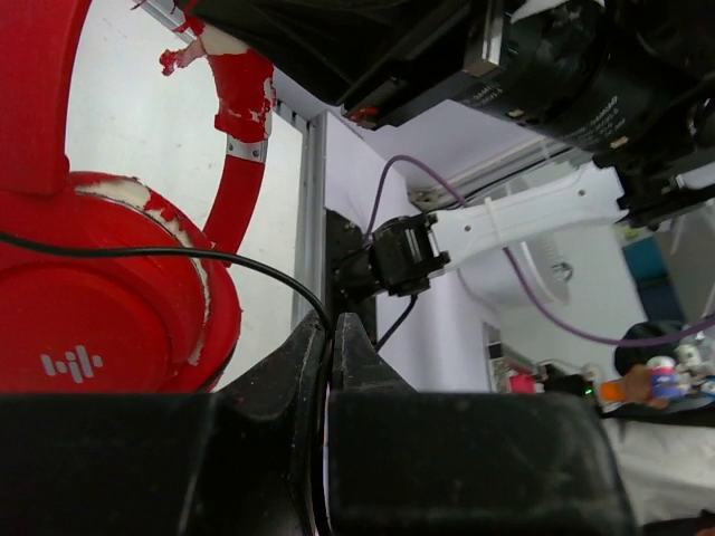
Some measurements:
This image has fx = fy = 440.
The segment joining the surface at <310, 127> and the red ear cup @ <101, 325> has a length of 60.1 cm.
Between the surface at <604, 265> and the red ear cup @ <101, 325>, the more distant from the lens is the surface at <604, 265>.
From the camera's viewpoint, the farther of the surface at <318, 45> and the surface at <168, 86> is the surface at <168, 86>.
